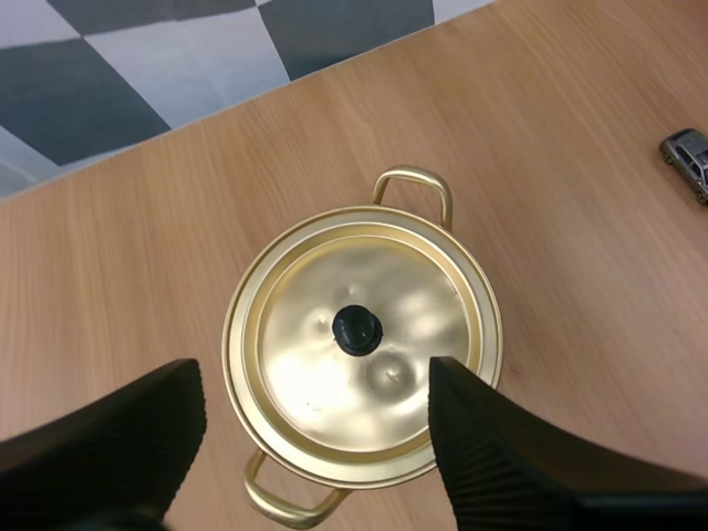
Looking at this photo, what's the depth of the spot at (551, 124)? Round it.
0.37 meters
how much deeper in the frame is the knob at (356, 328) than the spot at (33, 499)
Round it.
0.17 meters
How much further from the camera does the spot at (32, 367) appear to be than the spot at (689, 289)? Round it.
0.07 meters
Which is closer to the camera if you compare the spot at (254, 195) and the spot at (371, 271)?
the spot at (371, 271)
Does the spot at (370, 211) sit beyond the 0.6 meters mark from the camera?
no
